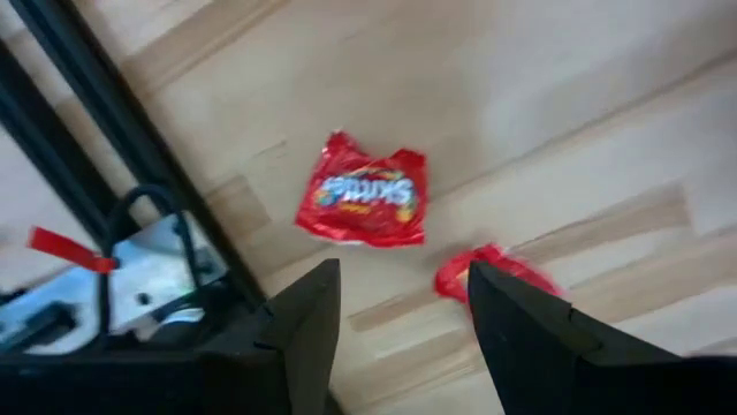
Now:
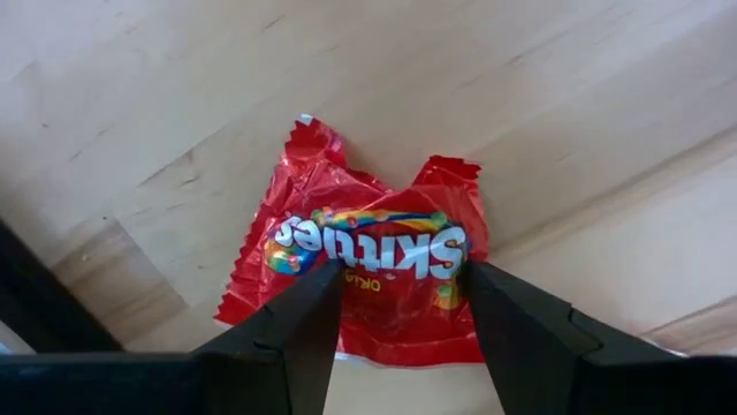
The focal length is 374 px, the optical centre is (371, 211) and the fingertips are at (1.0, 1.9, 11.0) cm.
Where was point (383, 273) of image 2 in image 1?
[371, 201]
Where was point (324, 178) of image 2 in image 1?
[345, 156]
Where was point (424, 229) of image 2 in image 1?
[392, 178]
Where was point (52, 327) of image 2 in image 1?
[202, 226]
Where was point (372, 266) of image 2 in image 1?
[366, 197]
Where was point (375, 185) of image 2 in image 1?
[371, 159]
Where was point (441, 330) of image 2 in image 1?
[399, 232]
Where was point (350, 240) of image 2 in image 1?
[357, 184]
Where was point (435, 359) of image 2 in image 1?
[395, 244]
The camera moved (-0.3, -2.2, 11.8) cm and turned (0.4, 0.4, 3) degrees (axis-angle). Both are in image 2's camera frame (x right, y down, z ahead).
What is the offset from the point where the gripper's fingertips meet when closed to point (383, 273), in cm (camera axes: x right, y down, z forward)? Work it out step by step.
Same point in image 1: (371, 201)
Lens distortion: small
Corrected for the turn = (371, 201) rotated by (-0.4, -0.4, -3) degrees = (368, 204)
Disparity in y = 204 - 273 = -69 px
Pixels from centre = 204 - 211 = -7 px
Depth = (focal length × move down - pixels from centre × move ahead) / disparity = (374 × (-2.2) - (-7) × 11.8) / (-69) = (-822.8 - (-82.6)) / (-69) = -740.2 / (-69) = 10.7 cm
Right of the camera = (x - centre x) × depth / focal length = (383 - 371) × 10.7 / 374 = 0.3 cm
Down from the camera = (y - centre y) × depth / focal length = (273 - 211) × 10.7 / 374 = 1.8 cm
From the fingertips = (right, down, depth) - fingertips = (0.3, 1.8, 10.7) - (1.0, 1.9, 11.0) = (-0.7, -0.1, -0.3) cm
Would closing now pinch that exact spot? yes
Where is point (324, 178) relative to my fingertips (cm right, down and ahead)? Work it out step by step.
Same point in image 1: (345, 156)
Lens distortion: small, but there's too little parallax to triangulate reliably
Depth by eye ≈ 10.5 cm
Right of the camera = (x - centre x) × depth / focal length = (324 - 371) × 10.5 / 374 = -1.3 cm
Down from the camera = (y - centre y) × depth / focal length = (178 - 211) × 10.5 / 374 = -0.9 cm
From the fingertips = (right, down, depth) - fingertips = (-1.3, -0.9, 10.5) - (1.0, 1.9, 11.0) = (-2.3, -2.8, -0.5) cm
Would closing now pinch that exact spot? no
